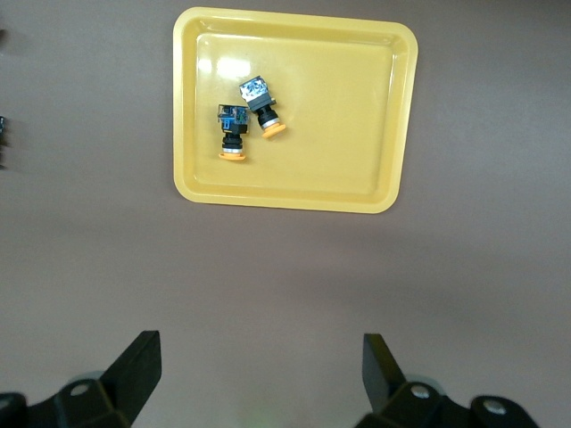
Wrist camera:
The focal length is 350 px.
| left or right from the fingertips to the yellow tray at x=337, y=75 | right |
| forward gap from the gripper tips along the gripper's axis to the yellow tray at x=337, y=75 (m) | 0.365 |
| fingers-to-yellow tray at x=337, y=75 vertical offset, tool frame (m; use signs: + is up) | 0.223 |
